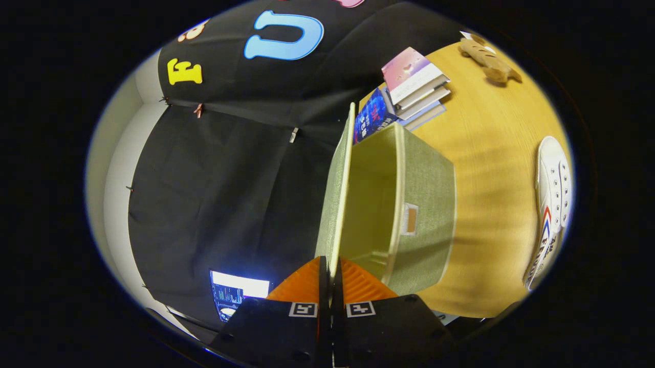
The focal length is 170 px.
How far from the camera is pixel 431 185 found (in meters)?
0.216

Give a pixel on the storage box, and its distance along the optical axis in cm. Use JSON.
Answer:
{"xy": [424, 214], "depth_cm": 19.9}

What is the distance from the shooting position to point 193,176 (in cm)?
77.8

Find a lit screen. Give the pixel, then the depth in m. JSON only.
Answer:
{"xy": [238, 294], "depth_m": 0.600}

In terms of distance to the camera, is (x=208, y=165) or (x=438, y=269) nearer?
(x=438, y=269)

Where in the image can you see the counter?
(491,153)

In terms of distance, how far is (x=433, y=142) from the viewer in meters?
0.333

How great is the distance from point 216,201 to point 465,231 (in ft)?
3.602

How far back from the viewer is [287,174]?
3.196ft

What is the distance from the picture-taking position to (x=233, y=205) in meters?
0.858

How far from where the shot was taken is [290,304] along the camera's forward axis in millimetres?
65

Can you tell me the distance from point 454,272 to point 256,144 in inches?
43.65

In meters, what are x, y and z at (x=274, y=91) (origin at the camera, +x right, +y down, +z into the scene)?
(-0.304, -0.602, 0.707)

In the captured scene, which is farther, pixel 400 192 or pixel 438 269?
pixel 438 269

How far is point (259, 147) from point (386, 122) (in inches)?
31.15

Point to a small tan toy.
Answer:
(488, 59)

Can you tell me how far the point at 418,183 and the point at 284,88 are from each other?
0.846 meters

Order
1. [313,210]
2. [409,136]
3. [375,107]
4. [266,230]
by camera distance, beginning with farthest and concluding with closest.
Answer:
[313,210] → [266,230] → [375,107] → [409,136]

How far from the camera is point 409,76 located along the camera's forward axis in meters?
0.285

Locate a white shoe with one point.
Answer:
(550, 204)

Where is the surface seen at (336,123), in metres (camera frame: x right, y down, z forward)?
(0.031, -0.470, 0.958)

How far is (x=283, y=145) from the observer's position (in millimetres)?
980
